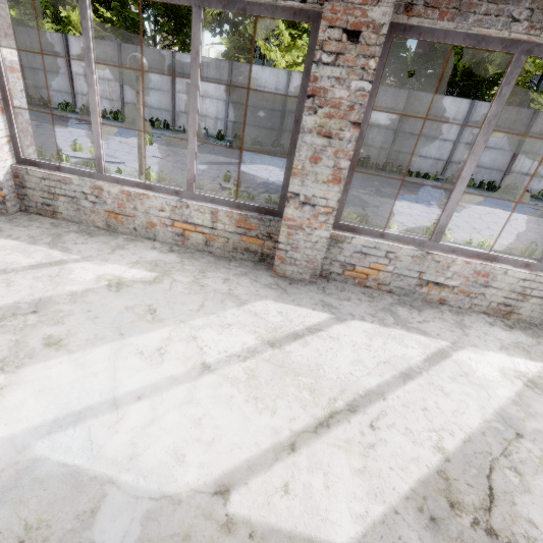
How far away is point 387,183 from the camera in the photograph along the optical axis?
14.6 meters

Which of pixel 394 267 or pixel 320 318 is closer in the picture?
pixel 320 318

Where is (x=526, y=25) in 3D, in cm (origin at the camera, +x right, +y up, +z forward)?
(225, 218, 290)

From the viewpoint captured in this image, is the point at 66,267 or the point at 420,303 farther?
the point at 420,303

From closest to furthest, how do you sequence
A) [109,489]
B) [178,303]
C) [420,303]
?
[109,489] → [178,303] → [420,303]

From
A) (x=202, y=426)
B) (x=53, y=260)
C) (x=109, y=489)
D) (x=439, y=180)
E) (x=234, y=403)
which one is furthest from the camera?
(x=439, y=180)

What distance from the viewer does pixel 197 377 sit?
9.19ft

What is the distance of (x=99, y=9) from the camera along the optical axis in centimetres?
1870

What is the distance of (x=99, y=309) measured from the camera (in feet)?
10.8

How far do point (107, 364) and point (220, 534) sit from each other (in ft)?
5.10

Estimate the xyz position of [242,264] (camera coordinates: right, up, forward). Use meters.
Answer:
(-0.40, 0.11, 4.49)

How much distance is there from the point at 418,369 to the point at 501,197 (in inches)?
636

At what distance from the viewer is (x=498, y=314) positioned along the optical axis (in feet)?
14.4

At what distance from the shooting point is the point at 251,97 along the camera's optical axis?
1668 centimetres

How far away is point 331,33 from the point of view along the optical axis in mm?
2953

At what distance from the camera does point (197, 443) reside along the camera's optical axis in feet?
7.66

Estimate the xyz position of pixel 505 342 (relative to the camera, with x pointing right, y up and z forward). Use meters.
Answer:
(2.73, -0.82, 3.97)

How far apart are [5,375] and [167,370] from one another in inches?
48.3

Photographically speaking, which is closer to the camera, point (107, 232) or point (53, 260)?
point (53, 260)

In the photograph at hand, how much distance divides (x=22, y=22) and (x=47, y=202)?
86.3 feet

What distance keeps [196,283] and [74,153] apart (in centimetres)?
1047

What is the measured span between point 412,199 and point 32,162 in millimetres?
12554

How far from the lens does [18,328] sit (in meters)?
2.89
